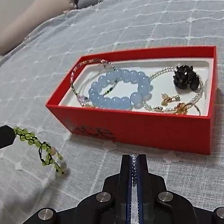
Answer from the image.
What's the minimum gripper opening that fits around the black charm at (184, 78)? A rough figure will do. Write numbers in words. Twenty-five millimetres.
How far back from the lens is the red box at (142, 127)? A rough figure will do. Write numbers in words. One hundred sixty-one millimetres.
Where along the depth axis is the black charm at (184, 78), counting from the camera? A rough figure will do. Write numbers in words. One hundred sixty-seven millimetres.
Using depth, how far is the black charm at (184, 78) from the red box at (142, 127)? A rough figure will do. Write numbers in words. Fifty-nine millimetres.
